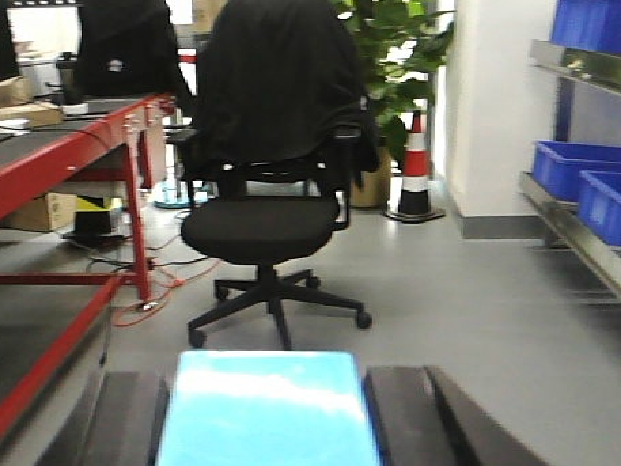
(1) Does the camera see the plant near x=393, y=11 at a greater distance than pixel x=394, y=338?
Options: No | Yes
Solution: Yes
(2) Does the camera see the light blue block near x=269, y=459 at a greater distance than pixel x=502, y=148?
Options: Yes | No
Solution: No
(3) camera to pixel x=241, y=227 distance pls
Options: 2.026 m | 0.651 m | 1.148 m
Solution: 2.026 m
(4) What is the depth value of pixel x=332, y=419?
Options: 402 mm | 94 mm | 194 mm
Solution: 94 mm
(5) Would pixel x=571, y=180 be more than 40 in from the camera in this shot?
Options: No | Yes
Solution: Yes
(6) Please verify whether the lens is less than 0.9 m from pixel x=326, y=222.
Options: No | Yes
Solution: No
